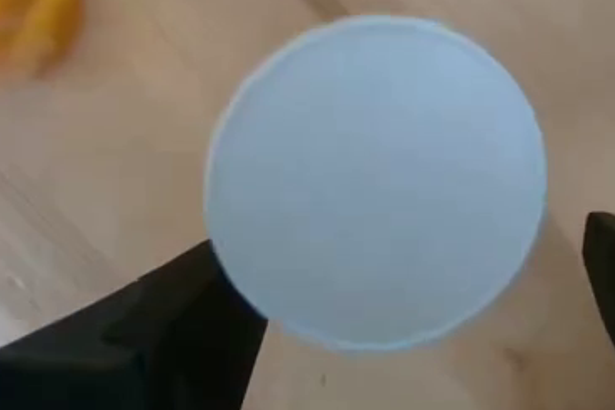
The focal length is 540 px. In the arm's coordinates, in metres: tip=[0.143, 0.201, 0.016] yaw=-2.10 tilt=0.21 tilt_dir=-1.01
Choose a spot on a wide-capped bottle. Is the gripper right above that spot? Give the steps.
Wide-capped bottle: at (376, 179)
Going straight down, the gripper lands at: (442, 233)
Offset right in the image: about -0.016 m
Offset up in the image: about 0.021 m
Image right, in the arm's axes = (cos(yaw), sin(yaw)) = (cos(-2.10), sin(-2.10)) = (-0.505, -0.863)
Image up, in the arm's axes = (-sin(yaw), cos(yaw)) = (0.863, -0.505)
Move = offset right * image right + offset up * image up = -0.016 * (-0.505, -0.863) + 0.021 * (0.863, -0.505) = (0.026, 0.003) m
Goal = tip + move = (0.143, 0.201) + (0.026, 0.003) = (0.169, 0.204) m
Length of the move = sqrt(0.026^2 + 0.003^2) = 0.026 m
Lined up (within 0.02 m)? 0.026 >= 0.02, so no
